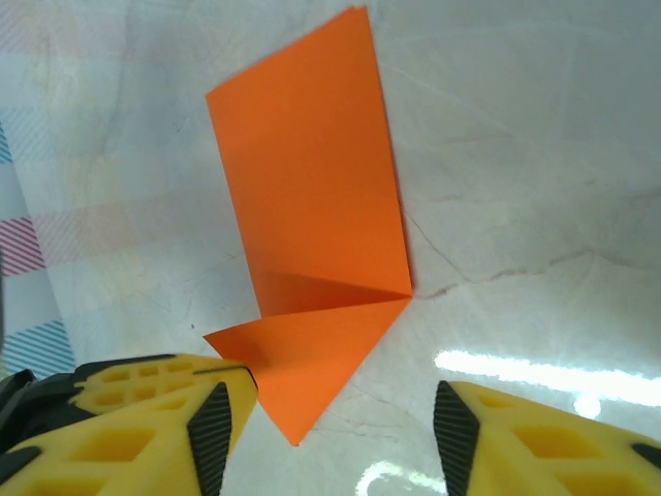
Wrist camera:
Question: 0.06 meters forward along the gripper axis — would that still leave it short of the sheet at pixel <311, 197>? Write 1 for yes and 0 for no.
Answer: 1

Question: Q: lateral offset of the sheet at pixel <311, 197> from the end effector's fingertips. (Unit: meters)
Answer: left: 0.008

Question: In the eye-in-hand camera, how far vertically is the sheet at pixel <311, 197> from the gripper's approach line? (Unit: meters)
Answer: up: 0.019

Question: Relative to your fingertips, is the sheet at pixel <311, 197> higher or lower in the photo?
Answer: higher

